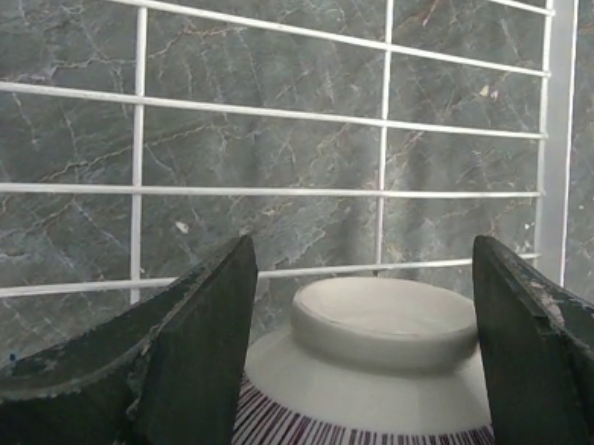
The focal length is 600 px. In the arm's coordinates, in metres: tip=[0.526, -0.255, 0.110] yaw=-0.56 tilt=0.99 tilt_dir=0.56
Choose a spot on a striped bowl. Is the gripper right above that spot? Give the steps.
Striped bowl: at (363, 436)
Going straight down, the gripper lands at: (227, 213)
Error right in the image ≈ -0.019 m, after correcting for the viewing angle (in raw pixels, the point is right of the landing spot)
Error up in the image ≈ -0.031 m
Image right, in the arm's axes = (cos(yaw), sin(yaw)) = (cos(-0.56), sin(-0.56)) = (0.847, -0.531)
Image up, in the arm's axes = (-sin(yaw), cos(yaw)) = (0.531, 0.847)
Move = error right · image right + error up · image up = -0.019 · (0.847, -0.531) + (-0.031) · (0.531, 0.847) = (-0.033, -0.016) m
New position = tip + move = (0.526, -0.255) + (-0.033, -0.016) = (0.493, -0.271) m
Length of the move = √((-0.033)² + (-0.016)²) = 0.037 m
Lined up (within 0.02 m)? 0.037 ≥ 0.02, so no
